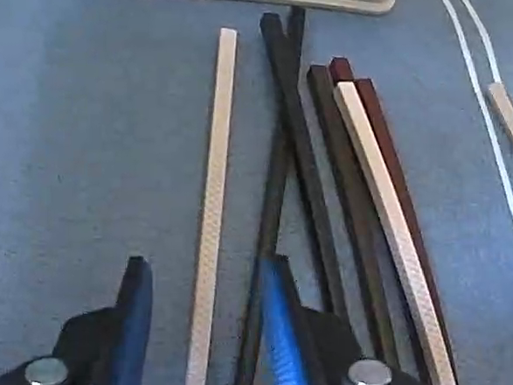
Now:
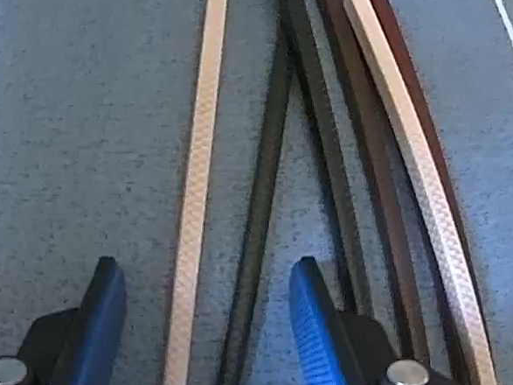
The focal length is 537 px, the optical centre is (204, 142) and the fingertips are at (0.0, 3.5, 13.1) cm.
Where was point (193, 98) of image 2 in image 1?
[205, 179]
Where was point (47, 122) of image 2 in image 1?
[80, 201]
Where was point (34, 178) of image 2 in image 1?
[70, 251]
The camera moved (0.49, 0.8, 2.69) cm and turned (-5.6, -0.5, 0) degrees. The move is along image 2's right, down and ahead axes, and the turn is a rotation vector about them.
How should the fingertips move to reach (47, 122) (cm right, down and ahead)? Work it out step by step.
Match in image 1: (80, 201)
Lens distortion: small
With the camera's turn undone = (80, 201) rotated by (5.6, 0.5, 0) degrees = (86, 148)
Disparity in x = 86 - 47 = 39 px
Pixels from centre = 86 - 204 = -118 px
Depth = (focal length * move right - pixels from centre * move ahead) / disparity = (537 * 0.49 - (-118) * 2.69) / 39 = (263.13 - (-317.42)) / 39 = 580.55 / 39 = 14.9 cm
Right of the camera: about -4.5 cm
Down from the camera: about -0.6 cm
Offset = (right, down, depth) - fingertips = (-4.5, -0.6, 14.9) - (0.0, 3.5, 13.1) = (-4.5, -4.1, 1.8) cm
Between the fingers? no
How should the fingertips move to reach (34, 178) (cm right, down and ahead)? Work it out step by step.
Match in image 1: (70, 251)
Lens distortion: small
With the camera's turn undone = (70, 251) rotated by (5.6, 0.5, 0) degrees = (77, 197)
Disparity in x = 77 - 34 = 43 px
Pixels from centre = 77 - 204 = -127 px
Depth = (focal length * move right - pixels from centre * move ahead) / disparity = (537 * 0.49 - (-127) * 2.69) / 43 = (263.13 - (-341.63)) / 43 = 604.76 / 43 = 14.1 cm
Right of the camera = (x - centre x) * depth / focal length = (34 - 204) * 14.1 / 537 = -4.5 cm
Down from the camera = (y - centre y) * depth / focal length = (178 - 142) * 14.1 / 537 = 0.9 cm
Offset = (right, down, depth) - fingertips = (-4.5, 0.9, 14.1) - (0.0, 3.5, 13.1) = (-4.5, -2.6, 1.0) cm
Between the fingers? no
